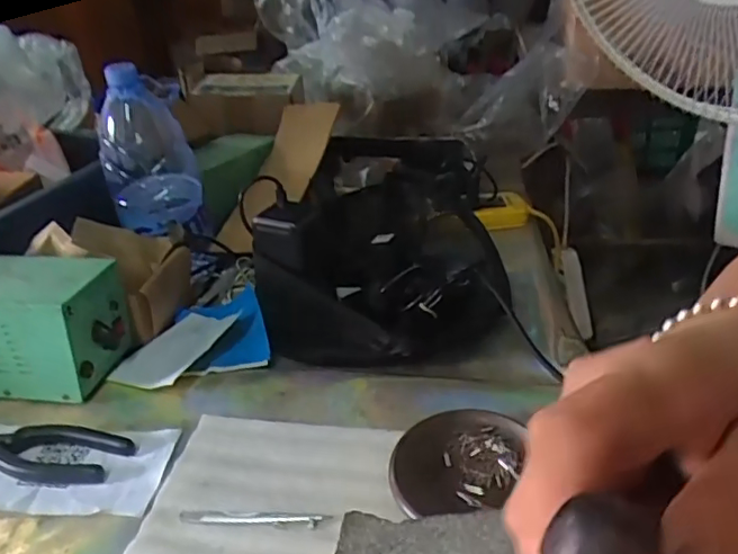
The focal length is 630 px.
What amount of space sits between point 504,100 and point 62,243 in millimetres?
626

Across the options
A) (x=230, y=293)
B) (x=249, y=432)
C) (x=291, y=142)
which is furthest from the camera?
(x=291, y=142)

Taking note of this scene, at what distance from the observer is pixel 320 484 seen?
1.510 feet

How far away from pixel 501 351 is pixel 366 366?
0.126 m

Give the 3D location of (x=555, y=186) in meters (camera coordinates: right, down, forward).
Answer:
(0.319, -0.156, 1.083)

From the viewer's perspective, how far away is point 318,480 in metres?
0.464

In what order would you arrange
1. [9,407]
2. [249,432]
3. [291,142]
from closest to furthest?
[249,432] < [9,407] < [291,142]

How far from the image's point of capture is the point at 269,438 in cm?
50.5

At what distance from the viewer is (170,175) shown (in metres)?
0.752

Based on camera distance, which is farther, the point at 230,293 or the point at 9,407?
the point at 230,293

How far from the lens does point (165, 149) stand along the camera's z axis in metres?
0.722

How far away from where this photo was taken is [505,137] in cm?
95.4

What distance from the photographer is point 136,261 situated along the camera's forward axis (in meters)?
0.662

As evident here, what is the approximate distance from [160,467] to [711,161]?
1.549 m

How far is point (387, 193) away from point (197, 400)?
0.329 meters

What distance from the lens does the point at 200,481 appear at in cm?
46.7

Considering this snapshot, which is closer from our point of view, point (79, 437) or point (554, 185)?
point (79, 437)

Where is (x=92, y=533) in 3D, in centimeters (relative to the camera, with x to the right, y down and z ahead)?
(-19.4, 18.0, 43.7)

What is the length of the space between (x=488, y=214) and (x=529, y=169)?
25.4 centimetres

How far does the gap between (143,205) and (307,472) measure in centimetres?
39.8

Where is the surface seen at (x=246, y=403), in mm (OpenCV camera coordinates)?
(-107, 111, 547)

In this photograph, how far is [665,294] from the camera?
5.230 feet

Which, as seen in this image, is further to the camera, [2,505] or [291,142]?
[291,142]
